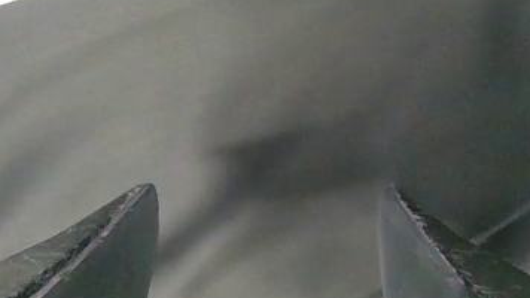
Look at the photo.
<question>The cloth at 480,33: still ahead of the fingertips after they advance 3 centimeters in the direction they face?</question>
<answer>No.</answer>
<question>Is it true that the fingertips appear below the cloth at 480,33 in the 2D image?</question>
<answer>Yes.</answer>
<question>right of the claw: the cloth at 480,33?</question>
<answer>Yes.</answer>
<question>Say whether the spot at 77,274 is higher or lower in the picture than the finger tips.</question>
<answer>Lower.</answer>
